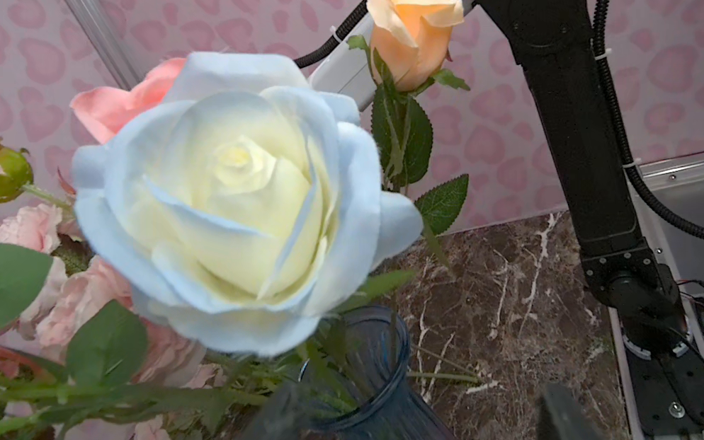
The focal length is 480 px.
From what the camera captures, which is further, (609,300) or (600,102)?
(609,300)

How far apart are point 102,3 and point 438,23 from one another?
86.0 cm

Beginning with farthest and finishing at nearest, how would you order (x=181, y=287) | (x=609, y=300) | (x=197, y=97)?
1. (x=609, y=300)
2. (x=197, y=97)
3. (x=181, y=287)

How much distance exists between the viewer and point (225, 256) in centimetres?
12.0

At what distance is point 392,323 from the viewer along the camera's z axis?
0.387 metres

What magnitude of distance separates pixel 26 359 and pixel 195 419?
58.1cm

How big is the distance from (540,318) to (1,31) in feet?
2.876

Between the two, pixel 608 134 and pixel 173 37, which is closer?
pixel 608 134

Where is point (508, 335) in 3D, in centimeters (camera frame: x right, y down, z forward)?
(20.1, 13.4, 60.9)

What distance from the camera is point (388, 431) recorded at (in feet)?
1.241

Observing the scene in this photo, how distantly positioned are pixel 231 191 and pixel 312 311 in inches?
1.30

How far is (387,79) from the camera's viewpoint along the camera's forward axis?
228 mm

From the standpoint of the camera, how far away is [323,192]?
0.411ft

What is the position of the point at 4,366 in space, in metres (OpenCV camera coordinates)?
(-0.118, 0.045, 0.194)

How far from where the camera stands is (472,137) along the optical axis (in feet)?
2.595

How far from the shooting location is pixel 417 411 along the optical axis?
1.301ft

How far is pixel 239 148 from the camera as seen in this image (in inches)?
4.88

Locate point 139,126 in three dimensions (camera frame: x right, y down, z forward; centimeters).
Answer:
(-5.5, -2.4, 13.3)

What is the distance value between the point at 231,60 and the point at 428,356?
1.861 feet

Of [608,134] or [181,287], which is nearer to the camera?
[181,287]

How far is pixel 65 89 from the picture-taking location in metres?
0.841

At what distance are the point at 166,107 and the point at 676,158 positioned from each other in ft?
2.578

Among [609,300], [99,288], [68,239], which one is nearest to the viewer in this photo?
[99,288]
